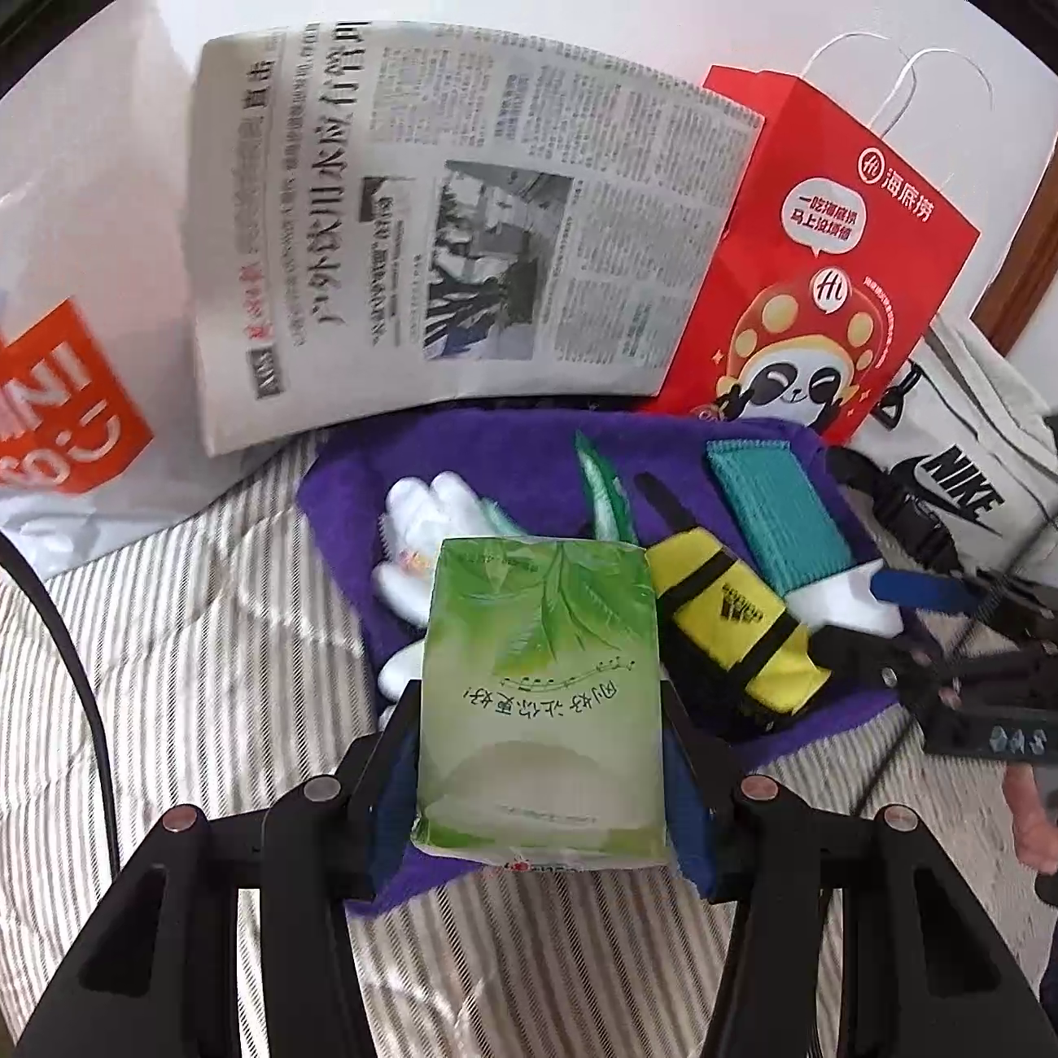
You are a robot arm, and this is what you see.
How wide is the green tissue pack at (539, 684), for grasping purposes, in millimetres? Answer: 49 mm
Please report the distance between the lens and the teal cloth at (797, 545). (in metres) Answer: 0.289 m
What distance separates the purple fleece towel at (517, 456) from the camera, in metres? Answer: 0.279 m
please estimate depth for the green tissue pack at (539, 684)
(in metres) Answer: 0.101 m
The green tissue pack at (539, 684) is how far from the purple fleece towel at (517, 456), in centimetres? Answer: 19.8 cm
